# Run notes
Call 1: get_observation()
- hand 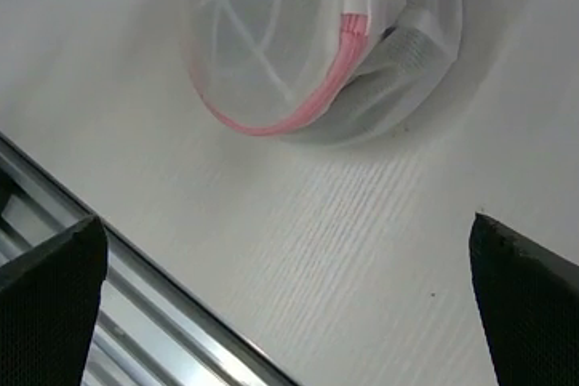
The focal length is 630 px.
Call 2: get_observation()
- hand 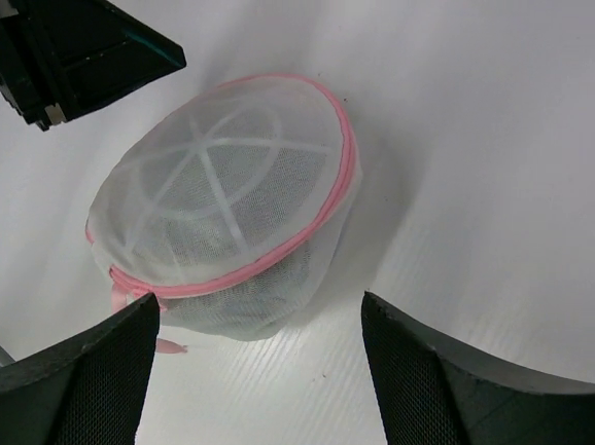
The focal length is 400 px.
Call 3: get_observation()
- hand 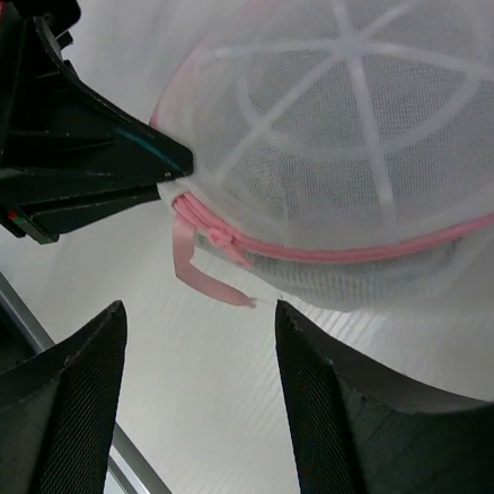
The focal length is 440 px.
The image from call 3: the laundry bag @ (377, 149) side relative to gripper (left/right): right
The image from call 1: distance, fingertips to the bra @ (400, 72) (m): 0.200
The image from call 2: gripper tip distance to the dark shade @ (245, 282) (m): 0.060
